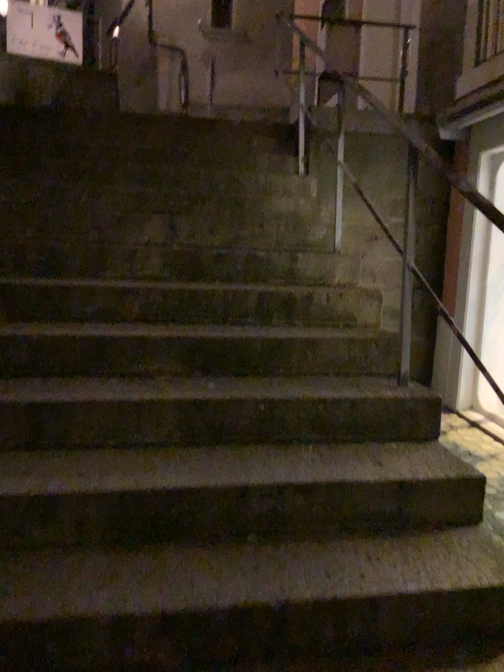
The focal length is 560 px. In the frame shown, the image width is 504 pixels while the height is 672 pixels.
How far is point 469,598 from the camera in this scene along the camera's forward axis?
1.43 m

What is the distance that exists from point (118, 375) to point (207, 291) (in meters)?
0.70

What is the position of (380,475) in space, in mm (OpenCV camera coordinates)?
(405, 457, 1737)

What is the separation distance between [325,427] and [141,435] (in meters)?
0.64

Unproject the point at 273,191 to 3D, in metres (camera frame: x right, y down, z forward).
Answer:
(0.15, -0.91, 3.71)

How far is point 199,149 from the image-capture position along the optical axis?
4230 millimetres

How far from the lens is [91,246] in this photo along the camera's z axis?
286 centimetres

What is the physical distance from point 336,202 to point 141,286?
3.81 feet

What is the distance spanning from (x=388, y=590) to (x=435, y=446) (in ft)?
2.32

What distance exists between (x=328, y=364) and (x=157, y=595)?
3.98ft

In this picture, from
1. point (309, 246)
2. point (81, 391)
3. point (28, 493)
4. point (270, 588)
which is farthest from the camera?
point (309, 246)

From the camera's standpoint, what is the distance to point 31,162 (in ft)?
12.1

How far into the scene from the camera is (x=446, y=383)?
3957 mm

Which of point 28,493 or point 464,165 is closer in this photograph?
point 28,493

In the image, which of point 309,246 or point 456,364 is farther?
point 456,364

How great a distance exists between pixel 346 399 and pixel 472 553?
0.62 m

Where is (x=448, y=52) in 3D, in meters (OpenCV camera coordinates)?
(1.51, -2.11, 4.25)

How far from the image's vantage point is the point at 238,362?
2.26 metres

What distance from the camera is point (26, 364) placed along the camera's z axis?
212 centimetres

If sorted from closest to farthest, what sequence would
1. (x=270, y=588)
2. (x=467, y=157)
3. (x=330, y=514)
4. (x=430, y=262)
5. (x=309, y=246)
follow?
(x=270, y=588) → (x=330, y=514) → (x=309, y=246) → (x=467, y=157) → (x=430, y=262)

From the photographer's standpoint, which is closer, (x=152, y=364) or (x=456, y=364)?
(x=152, y=364)

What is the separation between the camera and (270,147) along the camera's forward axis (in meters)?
4.41

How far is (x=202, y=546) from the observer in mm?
1573
